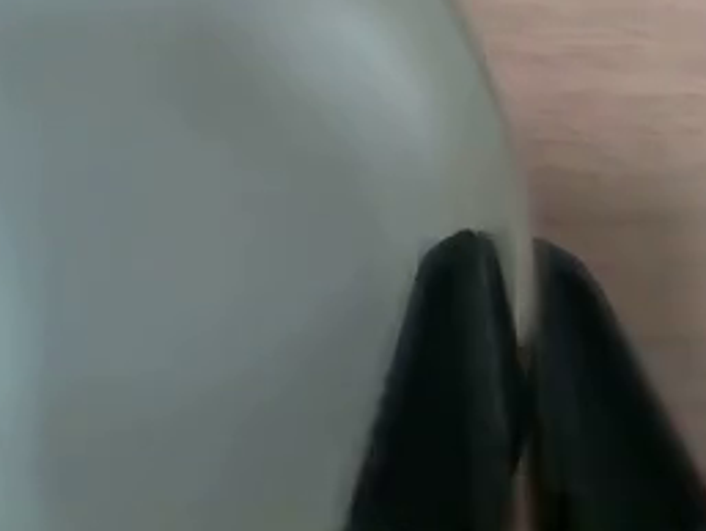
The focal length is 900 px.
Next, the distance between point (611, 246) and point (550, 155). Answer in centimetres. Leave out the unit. 1.7
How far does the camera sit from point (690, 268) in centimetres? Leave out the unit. 13.7
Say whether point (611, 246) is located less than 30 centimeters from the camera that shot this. Yes
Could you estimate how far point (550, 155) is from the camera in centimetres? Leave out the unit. 14.2
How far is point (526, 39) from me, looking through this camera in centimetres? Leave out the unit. 14.4
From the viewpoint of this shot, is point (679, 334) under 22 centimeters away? Yes
